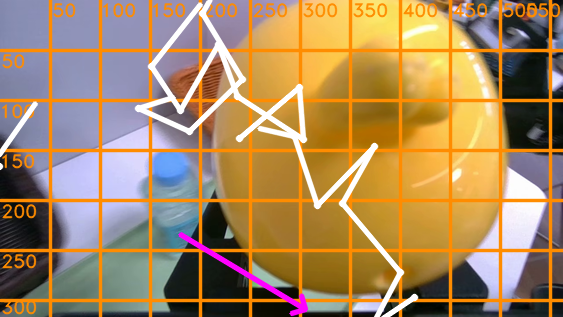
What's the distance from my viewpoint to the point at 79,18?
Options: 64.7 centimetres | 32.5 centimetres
32.5 centimetres
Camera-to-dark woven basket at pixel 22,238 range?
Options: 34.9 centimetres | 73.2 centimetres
34.9 centimetres
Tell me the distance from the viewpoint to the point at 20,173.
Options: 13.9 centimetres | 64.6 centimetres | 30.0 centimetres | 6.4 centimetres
30.0 centimetres
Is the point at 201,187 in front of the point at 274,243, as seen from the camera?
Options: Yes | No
No
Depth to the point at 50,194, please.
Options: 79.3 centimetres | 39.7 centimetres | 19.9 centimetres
39.7 centimetres
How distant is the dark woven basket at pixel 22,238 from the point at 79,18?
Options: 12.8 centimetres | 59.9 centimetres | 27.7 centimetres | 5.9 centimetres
27.7 centimetres
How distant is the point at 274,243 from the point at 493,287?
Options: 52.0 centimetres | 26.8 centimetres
52.0 centimetres
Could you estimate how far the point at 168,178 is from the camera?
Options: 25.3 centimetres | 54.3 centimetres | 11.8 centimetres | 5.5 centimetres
25.3 centimetres
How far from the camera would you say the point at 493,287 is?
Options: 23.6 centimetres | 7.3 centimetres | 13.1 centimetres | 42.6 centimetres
42.6 centimetres
